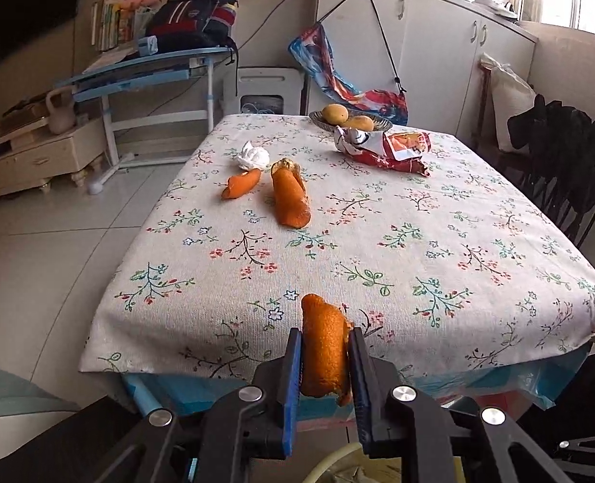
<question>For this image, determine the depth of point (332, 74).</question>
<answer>Around 1.135 metres.</answer>
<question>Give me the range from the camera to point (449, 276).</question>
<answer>It's 0.211 metres away.</answer>
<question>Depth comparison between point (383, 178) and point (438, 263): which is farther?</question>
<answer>Point (383, 178) is the more distant one.</answer>
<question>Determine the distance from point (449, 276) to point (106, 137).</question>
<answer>approx 1.681 metres</answer>
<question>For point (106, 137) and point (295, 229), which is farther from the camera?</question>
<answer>Point (106, 137) is the more distant one.</answer>
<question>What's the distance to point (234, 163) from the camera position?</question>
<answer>I'd estimate 0.364 metres.</answer>
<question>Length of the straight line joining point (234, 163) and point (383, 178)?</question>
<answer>~0.188 metres</answer>
